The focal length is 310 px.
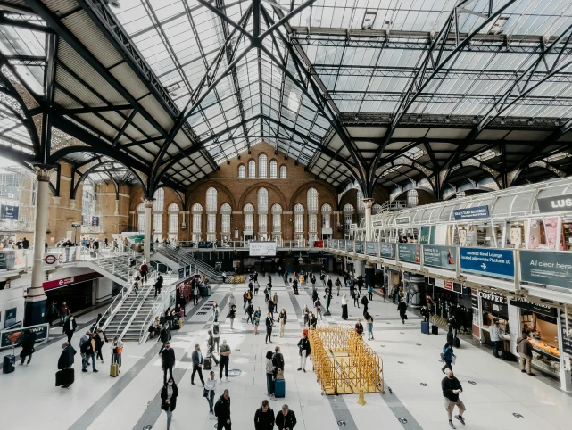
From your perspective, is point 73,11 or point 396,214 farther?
point 396,214

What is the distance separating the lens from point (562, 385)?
9.08m

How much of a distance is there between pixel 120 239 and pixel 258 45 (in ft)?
71.1

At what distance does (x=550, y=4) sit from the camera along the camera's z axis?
1391 centimetres

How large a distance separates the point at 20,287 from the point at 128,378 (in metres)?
8.82

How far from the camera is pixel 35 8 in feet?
29.5

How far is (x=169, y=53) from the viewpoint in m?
15.8

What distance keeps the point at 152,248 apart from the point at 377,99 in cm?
2311

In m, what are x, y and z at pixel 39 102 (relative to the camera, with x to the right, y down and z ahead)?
(-11.14, -5.11, 13.92)

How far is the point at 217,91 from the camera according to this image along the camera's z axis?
22657 millimetres

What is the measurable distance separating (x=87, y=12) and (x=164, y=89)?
318 inches

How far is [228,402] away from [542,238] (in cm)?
1041

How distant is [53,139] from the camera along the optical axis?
50.6 ft

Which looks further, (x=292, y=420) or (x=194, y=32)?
(x=194, y=32)

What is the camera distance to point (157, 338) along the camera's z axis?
14.1m

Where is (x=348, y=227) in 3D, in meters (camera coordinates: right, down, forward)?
(8.41, 1.60, 41.92)

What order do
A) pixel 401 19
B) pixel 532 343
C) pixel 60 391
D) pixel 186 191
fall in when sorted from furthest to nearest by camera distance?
pixel 186 191 → pixel 401 19 → pixel 532 343 → pixel 60 391

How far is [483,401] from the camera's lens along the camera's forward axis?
8.46 m

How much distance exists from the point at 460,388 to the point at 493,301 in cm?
644

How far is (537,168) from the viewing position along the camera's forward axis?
2931 centimetres

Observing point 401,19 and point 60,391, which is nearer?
point 60,391

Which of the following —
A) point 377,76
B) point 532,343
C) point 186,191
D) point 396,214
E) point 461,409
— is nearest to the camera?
point 461,409

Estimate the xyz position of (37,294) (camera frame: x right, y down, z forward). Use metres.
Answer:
(-11.69, 3.76, 14.56)
